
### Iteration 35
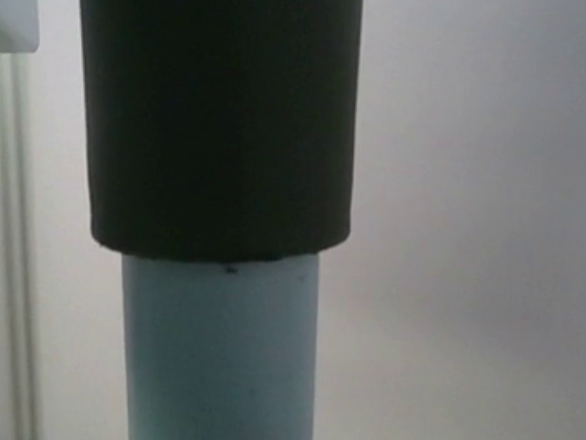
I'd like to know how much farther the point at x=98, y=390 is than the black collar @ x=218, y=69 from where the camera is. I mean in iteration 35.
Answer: 697 mm.

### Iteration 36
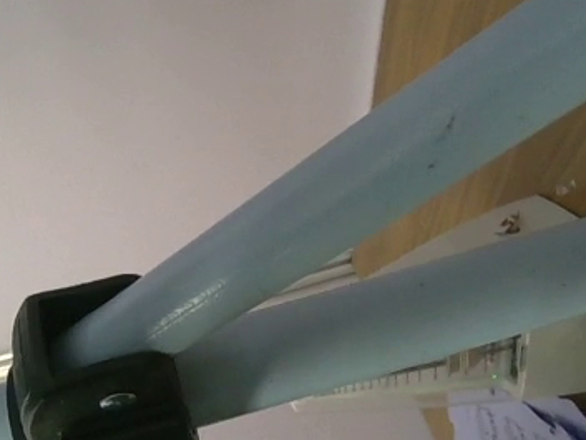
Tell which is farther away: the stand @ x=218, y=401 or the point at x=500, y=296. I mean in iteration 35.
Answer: The point at x=500, y=296.
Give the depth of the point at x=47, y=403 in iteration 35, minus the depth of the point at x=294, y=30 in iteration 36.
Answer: 198 mm.
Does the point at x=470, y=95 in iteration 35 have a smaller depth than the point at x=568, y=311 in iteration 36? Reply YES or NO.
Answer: NO.
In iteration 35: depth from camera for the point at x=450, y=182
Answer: 487 mm.
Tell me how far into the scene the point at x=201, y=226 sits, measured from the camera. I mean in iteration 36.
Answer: 808 mm.
